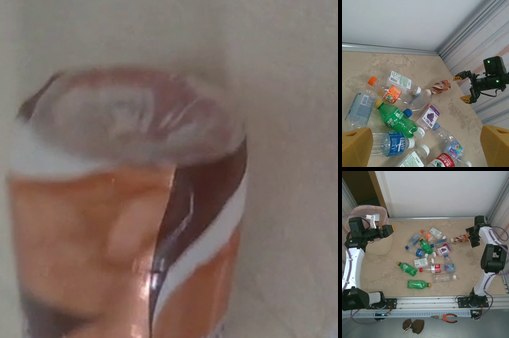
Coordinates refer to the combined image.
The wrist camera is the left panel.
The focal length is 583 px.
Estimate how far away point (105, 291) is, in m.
0.13
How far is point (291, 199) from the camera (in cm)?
17.4
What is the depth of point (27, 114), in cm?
13.0
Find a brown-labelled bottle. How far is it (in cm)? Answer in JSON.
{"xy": [130, 306], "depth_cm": 13.5}
